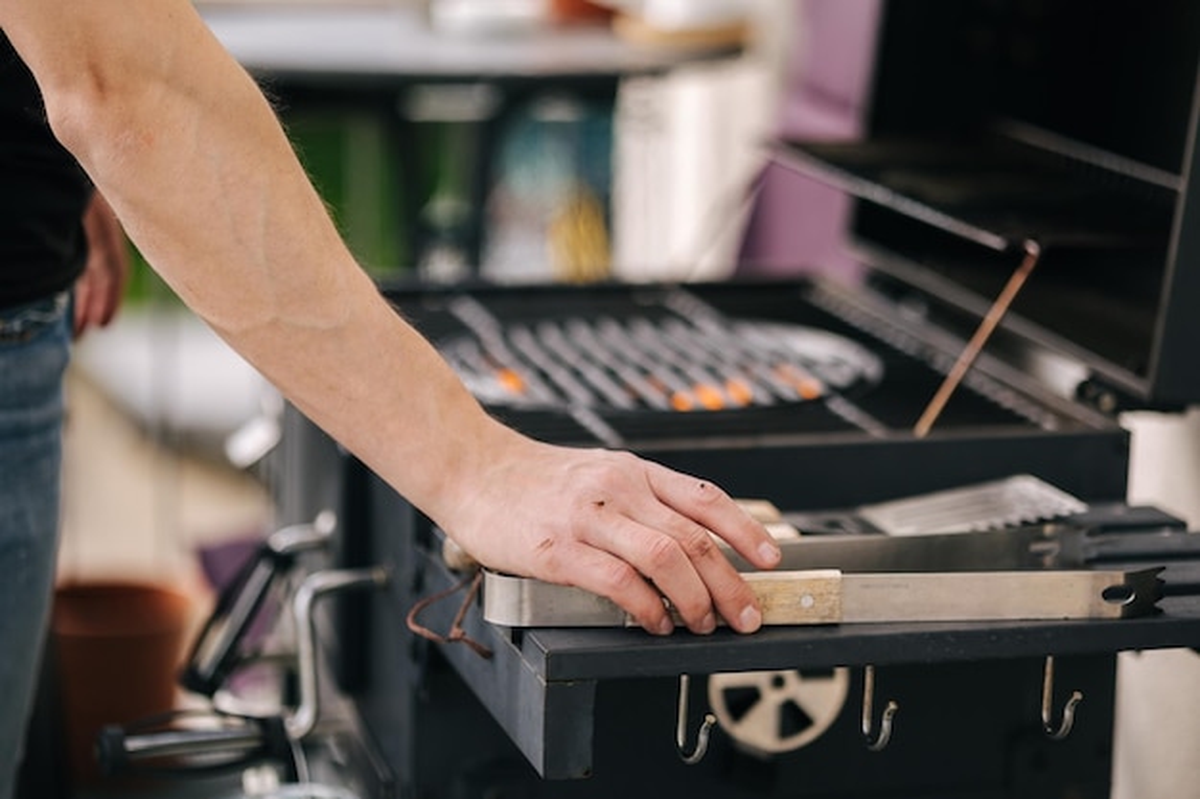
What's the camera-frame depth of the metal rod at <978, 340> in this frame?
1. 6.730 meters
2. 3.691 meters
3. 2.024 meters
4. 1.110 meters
3
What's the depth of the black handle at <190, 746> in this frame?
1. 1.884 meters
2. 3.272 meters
1
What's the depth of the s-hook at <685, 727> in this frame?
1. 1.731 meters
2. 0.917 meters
1
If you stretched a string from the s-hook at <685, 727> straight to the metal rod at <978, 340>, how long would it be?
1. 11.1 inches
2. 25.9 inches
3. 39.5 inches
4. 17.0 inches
4
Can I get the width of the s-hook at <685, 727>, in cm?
2.3 centimeters.
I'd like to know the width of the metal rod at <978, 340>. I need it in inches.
0.4 inches.
